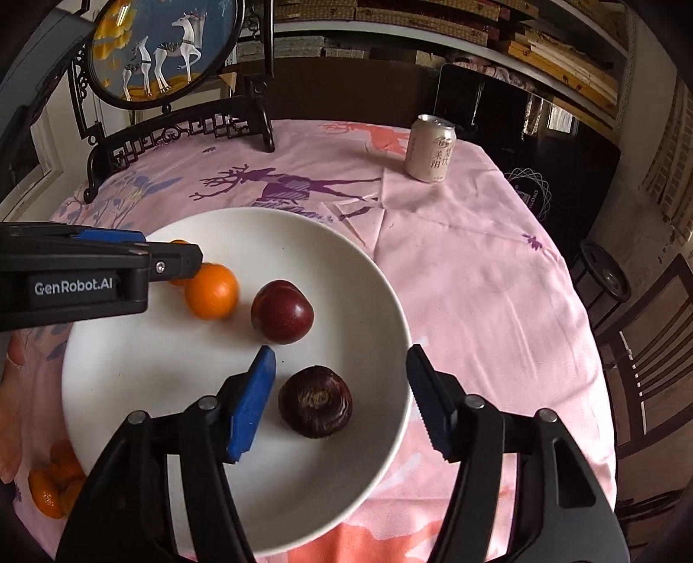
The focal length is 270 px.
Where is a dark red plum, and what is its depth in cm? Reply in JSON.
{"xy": [281, 318], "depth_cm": 14.8}
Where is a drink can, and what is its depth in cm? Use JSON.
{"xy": [430, 147], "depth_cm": 30.6}
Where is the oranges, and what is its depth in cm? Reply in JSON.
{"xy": [212, 291], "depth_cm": 15.8}
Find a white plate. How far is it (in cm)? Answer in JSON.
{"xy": [174, 372], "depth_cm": 14.8}
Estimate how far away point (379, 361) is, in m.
0.151
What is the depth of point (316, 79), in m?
0.833
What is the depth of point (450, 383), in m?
0.085
